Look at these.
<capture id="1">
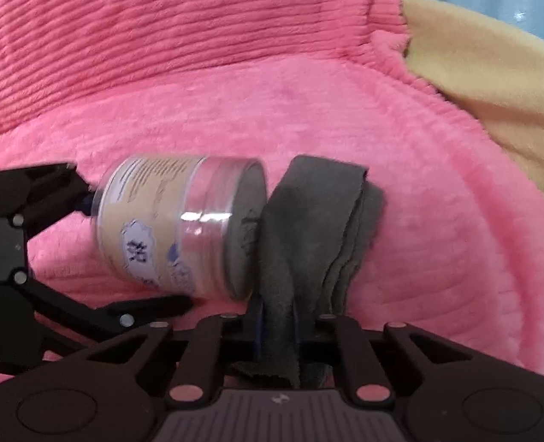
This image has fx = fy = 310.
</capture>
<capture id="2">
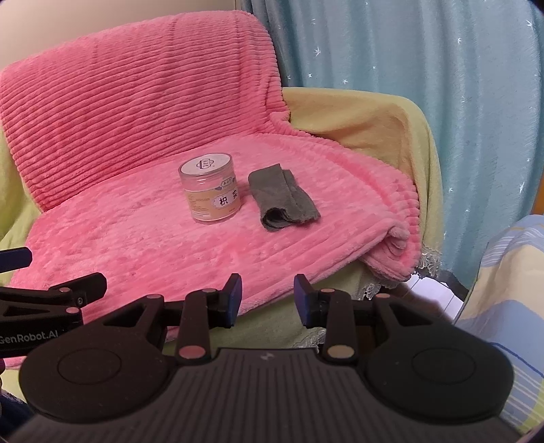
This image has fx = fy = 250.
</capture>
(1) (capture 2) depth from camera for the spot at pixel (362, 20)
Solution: 54.7 centimetres
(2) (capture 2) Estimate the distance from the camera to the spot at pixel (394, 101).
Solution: 44.6 centimetres
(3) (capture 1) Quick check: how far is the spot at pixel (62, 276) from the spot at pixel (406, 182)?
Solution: 30.0 centimetres
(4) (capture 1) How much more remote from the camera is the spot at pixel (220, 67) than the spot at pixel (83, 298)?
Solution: 28.8 centimetres
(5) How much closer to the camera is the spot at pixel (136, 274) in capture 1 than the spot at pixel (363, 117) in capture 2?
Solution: 36.8 centimetres
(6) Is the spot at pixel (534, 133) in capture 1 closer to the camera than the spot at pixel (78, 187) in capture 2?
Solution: Yes
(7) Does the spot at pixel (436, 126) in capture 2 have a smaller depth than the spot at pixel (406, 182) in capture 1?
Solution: No
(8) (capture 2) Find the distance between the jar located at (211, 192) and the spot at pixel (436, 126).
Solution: 57.4 centimetres
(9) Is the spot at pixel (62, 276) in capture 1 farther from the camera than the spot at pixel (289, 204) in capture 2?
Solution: No
